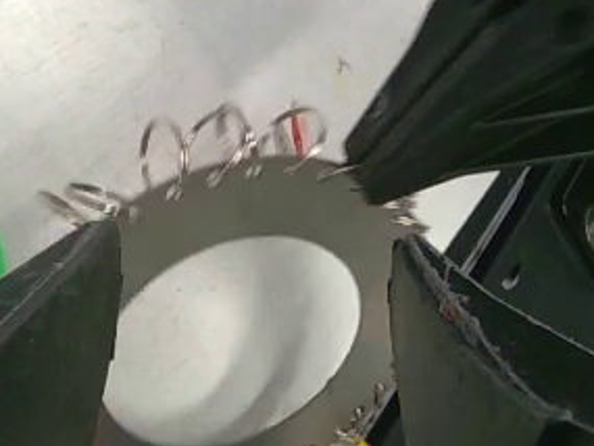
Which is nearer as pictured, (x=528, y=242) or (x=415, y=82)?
(x=415, y=82)

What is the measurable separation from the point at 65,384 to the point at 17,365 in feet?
0.07

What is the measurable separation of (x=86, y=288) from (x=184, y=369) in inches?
7.20

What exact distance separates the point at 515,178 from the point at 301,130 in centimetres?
15.9

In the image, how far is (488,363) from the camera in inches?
3.48

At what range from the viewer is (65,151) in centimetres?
28.1

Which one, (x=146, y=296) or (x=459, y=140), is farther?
(x=146, y=296)

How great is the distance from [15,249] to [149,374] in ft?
0.21

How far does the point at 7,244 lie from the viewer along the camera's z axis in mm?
266

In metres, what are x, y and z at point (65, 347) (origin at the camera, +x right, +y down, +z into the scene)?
(-0.032, 0.017, 0.115)

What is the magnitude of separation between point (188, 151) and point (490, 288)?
0.644 ft

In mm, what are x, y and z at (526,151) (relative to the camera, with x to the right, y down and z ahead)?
(59, -19, 213)

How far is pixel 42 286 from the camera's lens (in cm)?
11.1

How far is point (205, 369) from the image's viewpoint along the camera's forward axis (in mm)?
309

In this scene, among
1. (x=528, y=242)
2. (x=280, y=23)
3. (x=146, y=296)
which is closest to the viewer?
(x=146, y=296)

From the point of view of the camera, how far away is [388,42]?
1.300ft

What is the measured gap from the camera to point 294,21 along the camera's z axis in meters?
0.36

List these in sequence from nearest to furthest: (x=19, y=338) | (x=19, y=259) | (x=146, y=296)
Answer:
1. (x=19, y=338)
2. (x=19, y=259)
3. (x=146, y=296)

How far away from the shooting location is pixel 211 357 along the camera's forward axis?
31.0 centimetres

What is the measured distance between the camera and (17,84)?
0.892 feet

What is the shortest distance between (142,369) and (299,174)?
108mm

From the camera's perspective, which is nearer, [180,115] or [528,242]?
[180,115]

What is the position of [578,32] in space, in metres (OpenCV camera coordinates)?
(0.059, -0.040, 0.169)
